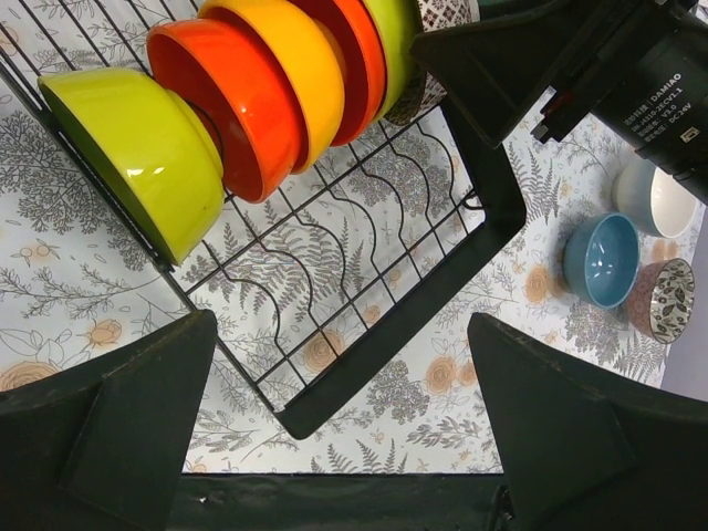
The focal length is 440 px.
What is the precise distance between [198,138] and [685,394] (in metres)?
0.837

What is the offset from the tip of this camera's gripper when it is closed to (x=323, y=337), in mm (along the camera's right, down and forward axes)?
(-18, 43, 237)

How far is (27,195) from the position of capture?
0.271 metres

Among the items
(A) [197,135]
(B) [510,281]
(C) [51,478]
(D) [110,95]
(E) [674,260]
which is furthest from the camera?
(E) [674,260]

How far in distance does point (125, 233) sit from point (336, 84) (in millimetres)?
176

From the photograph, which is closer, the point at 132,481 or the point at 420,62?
the point at 132,481

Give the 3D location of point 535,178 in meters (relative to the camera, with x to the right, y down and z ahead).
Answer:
(0.221, -0.105, 0.499)

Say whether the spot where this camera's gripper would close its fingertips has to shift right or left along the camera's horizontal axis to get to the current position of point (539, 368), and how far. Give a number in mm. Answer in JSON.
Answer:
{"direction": "right", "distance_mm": 45}

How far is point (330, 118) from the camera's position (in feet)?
0.847

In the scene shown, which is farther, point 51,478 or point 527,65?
point 527,65

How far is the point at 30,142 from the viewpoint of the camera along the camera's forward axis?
269 mm

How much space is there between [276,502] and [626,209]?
1.742ft

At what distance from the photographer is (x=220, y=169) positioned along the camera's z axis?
241 mm

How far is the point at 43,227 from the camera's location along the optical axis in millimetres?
277

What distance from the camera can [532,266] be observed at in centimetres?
51.4

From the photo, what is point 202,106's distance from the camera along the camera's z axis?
24.3cm

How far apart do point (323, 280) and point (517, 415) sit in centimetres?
28.0

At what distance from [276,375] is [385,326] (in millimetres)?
104

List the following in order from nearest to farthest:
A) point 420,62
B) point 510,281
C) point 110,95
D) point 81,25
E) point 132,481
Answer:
point 132,481
point 110,95
point 420,62
point 81,25
point 510,281

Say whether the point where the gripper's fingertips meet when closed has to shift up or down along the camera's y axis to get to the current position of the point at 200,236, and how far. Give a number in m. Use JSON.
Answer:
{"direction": "up", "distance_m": 0.037}

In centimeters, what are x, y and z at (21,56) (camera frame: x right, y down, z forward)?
(-19.4, -12.8, 25.8)

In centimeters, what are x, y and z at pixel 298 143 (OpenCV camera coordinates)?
(-2.7, -7.4, 25.3)

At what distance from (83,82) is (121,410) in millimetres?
168

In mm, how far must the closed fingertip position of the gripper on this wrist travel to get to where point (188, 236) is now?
118

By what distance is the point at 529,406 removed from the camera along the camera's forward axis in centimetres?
10.2

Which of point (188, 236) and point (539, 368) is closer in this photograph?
point (539, 368)

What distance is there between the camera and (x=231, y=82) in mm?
211
